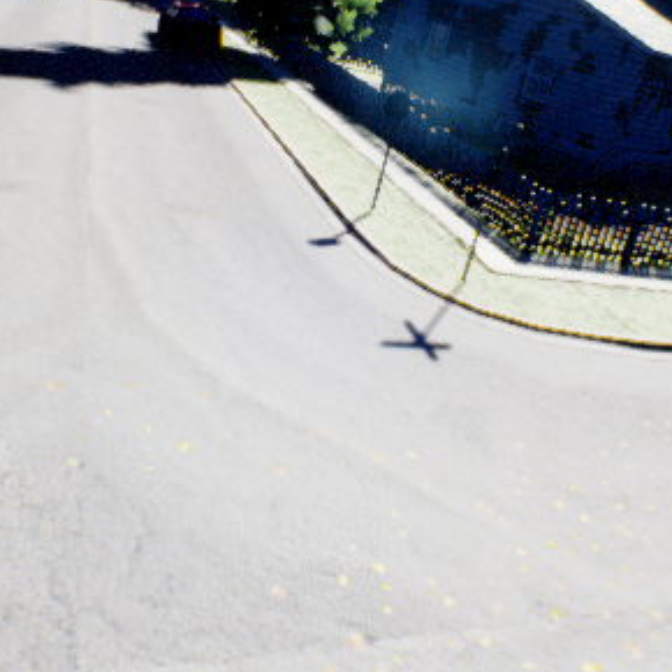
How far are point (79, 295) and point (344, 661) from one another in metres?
5.17

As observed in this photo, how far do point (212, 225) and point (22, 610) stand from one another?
7.38 m

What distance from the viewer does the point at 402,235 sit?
1310 centimetres

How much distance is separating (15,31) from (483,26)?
51.8 ft

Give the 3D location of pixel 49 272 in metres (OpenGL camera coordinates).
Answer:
(-3.38, 0.83, -9.00)

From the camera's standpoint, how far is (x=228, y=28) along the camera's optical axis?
38856 millimetres

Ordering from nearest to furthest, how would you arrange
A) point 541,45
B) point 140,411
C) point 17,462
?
point 17,462 → point 140,411 → point 541,45

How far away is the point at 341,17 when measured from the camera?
95.8 feet

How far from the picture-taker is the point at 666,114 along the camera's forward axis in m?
24.0

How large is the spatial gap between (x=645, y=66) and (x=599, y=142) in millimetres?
2886

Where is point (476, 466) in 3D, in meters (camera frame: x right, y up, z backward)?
(1.37, -1.19, -7.49)

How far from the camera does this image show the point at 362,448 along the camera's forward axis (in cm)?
733

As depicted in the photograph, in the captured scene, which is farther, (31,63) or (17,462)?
(31,63)

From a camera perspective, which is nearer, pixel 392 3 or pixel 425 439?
pixel 425 439

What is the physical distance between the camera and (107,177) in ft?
41.1

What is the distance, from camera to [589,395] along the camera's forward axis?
939 cm

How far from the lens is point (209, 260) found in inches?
408

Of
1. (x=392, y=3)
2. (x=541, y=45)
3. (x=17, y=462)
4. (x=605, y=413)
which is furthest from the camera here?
(x=392, y=3)

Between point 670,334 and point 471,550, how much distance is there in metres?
6.97

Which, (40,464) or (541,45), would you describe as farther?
(541,45)

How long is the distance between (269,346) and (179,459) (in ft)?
7.51

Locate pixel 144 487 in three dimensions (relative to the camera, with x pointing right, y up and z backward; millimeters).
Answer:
(-1477, -1108, -6231)

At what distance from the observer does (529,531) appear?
269 inches
